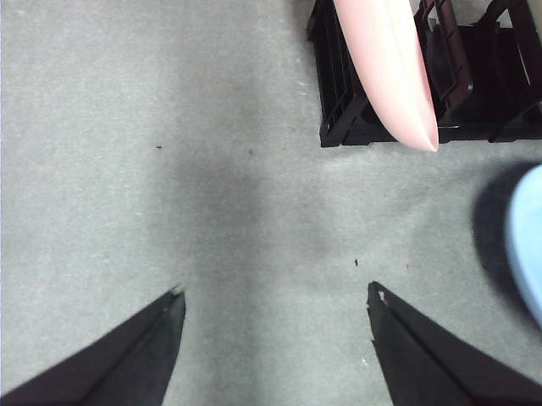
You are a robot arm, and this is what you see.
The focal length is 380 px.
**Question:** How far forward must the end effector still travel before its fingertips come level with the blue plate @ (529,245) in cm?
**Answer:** roughly 19.1 centimeters

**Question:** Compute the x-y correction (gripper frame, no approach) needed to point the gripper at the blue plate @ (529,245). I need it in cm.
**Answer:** 21.4 centimeters to the right, then 7.8 centimeters down

